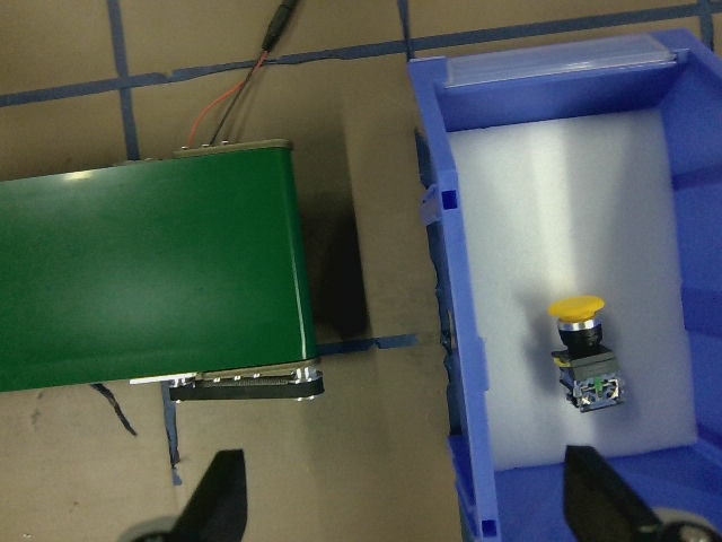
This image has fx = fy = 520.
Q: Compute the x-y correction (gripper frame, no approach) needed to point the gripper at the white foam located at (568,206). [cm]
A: right: 14.2 and up: 8.0
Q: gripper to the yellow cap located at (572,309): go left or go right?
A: right
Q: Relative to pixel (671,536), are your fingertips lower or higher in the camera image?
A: higher
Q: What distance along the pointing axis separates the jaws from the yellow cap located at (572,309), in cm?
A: 21.4
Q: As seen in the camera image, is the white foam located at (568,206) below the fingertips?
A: no
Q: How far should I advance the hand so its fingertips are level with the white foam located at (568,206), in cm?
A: 24.7
